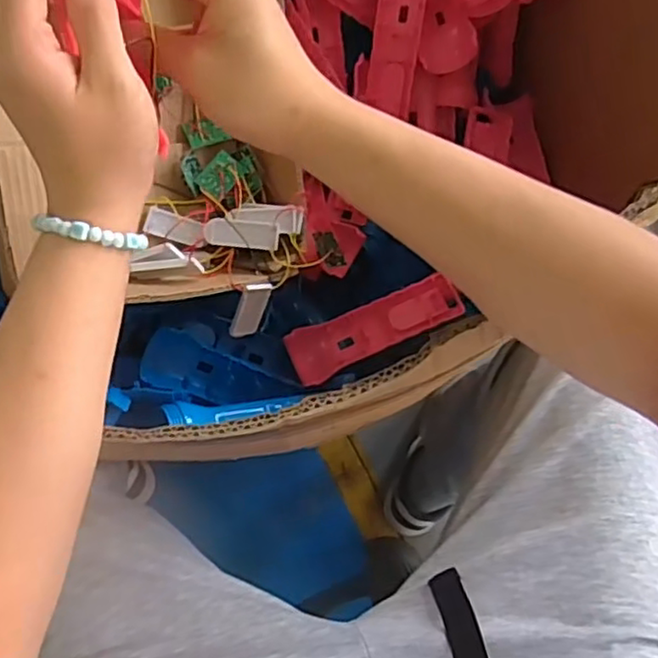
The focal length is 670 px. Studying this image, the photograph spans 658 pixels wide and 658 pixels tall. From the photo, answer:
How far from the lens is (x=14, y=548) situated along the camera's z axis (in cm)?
28.9

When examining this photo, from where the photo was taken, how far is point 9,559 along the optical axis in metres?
0.288

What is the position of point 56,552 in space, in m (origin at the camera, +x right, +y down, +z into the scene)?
(-0.129, 0.105, 0.312)

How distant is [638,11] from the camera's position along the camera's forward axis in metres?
0.475

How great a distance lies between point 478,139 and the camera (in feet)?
2.071

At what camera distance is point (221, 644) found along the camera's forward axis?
50.0cm

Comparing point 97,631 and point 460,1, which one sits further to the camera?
point 460,1

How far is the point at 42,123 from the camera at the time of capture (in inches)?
11.03

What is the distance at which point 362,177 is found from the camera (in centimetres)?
33.8

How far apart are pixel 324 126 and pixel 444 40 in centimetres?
35.6

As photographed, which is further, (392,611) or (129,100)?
(392,611)

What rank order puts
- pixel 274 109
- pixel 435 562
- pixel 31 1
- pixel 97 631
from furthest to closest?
pixel 435 562
pixel 97 631
pixel 274 109
pixel 31 1

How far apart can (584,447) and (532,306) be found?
0.277 meters

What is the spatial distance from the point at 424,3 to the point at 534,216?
36.8cm

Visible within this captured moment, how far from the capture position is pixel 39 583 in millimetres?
304

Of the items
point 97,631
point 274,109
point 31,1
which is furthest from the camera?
point 97,631

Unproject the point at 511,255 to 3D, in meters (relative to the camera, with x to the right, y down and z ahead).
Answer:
(0.088, -0.036, 0.329)

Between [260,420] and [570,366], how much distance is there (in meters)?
0.159

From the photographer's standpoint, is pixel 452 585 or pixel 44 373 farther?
pixel 452 585

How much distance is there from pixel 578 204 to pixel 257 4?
0.180 metres

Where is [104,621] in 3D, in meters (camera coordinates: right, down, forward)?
(-0.170, 0.219, 0.502)

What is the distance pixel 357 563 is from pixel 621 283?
73.1cm

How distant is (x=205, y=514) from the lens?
1192 mm
